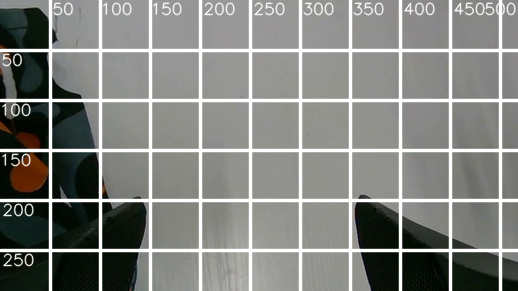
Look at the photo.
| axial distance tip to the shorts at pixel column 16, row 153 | 2.1 centimetres |
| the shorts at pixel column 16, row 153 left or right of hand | left |
